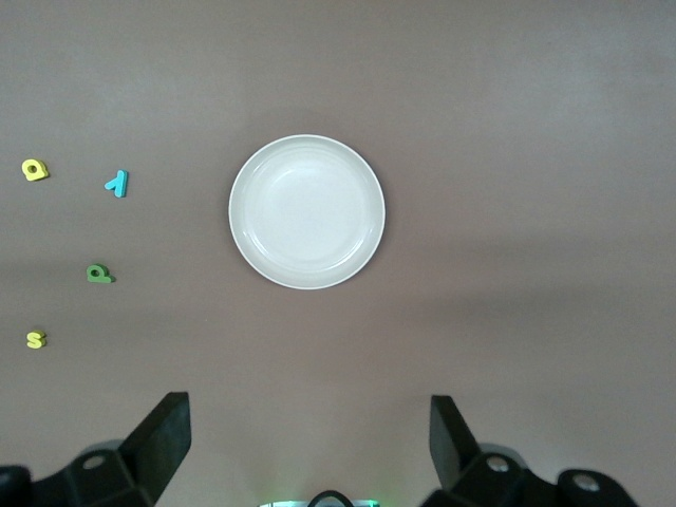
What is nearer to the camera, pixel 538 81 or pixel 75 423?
pixel 538 81

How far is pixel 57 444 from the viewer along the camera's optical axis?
2.063ft

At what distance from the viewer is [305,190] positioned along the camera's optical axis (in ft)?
1.75

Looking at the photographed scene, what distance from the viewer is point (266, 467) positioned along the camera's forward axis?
2.111ft

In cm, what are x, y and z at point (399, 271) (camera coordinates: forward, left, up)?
(56.7, -8.2, -2.3)

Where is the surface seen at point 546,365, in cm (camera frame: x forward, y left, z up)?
(60.4, -30.7, -16.5)

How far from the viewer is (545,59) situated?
0.50 m

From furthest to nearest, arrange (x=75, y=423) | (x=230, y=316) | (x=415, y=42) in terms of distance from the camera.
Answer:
(x=75, y=423) → (x=230, y=316) → (x=415, y=42)

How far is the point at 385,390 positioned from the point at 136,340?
0.37 m

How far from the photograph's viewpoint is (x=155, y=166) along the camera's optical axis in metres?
0.53

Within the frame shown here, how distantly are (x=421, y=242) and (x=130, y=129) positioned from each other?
406 mm

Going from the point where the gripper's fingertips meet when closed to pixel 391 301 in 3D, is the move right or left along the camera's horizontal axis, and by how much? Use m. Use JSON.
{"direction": "right", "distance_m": 0.082}

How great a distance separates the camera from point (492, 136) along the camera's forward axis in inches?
20.66

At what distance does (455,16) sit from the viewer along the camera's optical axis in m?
0.49

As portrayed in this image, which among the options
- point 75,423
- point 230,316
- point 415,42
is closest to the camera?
point 415,42

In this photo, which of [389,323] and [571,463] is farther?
[571,463]

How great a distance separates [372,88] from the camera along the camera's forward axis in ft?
1.67

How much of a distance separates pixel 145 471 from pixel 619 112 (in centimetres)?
62.8

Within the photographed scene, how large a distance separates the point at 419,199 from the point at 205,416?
45.4 centimetres

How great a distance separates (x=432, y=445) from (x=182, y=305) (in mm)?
504

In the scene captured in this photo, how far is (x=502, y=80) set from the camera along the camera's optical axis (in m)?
0.51

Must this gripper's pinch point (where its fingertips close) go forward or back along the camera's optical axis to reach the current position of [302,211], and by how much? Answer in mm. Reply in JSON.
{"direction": "forward", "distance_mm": 378}

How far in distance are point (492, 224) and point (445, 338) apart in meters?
0.18

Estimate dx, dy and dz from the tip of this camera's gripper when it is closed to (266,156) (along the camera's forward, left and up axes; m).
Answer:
(0.348, 0.082, 0.183)

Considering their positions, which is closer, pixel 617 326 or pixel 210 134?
pixel 210 134

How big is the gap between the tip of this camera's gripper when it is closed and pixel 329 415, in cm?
49.3

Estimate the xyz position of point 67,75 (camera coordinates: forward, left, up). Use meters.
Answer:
(0.499, 0.338, 0.222)
